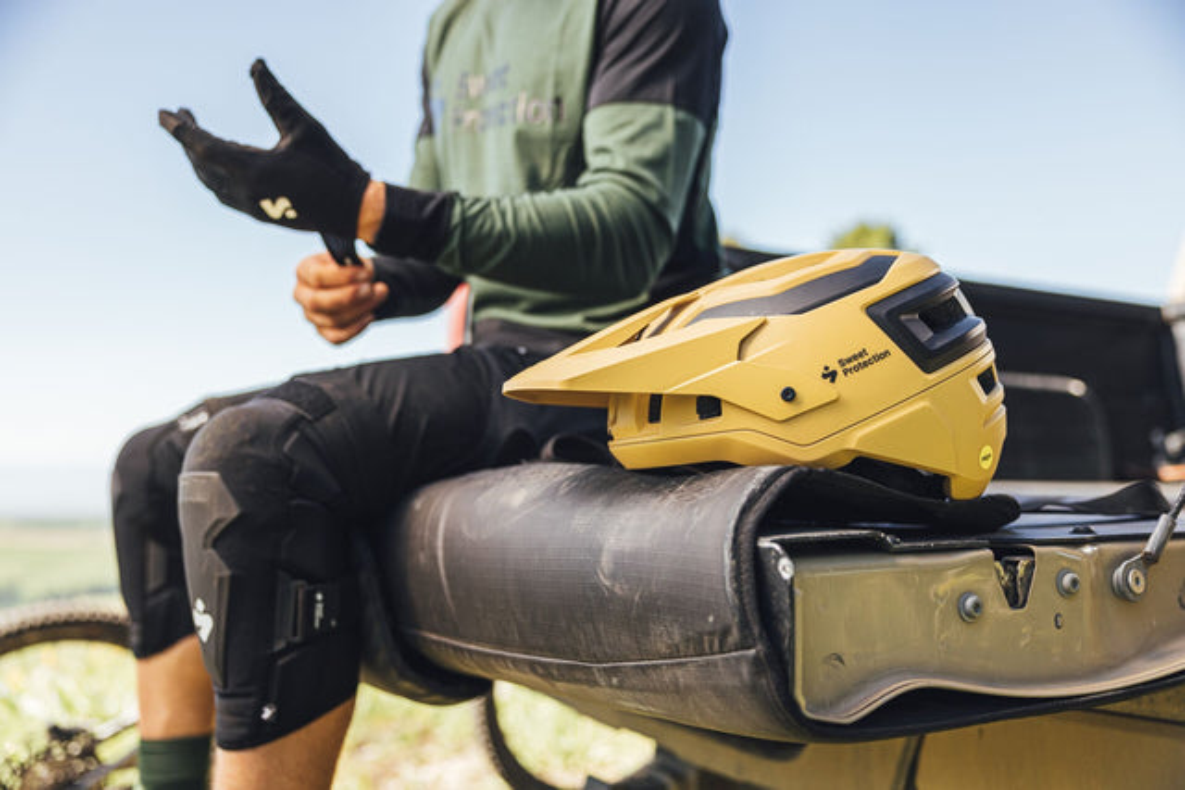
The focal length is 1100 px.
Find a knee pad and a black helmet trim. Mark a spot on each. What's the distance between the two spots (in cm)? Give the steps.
Knee pad: pixel (271, 567), depth ≈ 87.1 cm
Black helmet trim: pixel (808, 293), depth ≈ 76.1 cm
Difference across the image ≈ 45.3 cm
Depth difference = 87.1 - 76.1 = 11.0 cm
Distance = sqrt(difference across the image^2 + depth difference^2) = sqrt(45.3^2 + 11.0^2) = 46.6 cm
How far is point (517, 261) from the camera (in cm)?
95.6
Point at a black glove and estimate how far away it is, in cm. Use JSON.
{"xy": [280, 169], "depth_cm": 88.7}
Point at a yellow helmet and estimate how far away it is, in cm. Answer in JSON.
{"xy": [795, 372], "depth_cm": 73.4}
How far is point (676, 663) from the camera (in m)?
0.649
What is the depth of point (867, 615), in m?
0.630
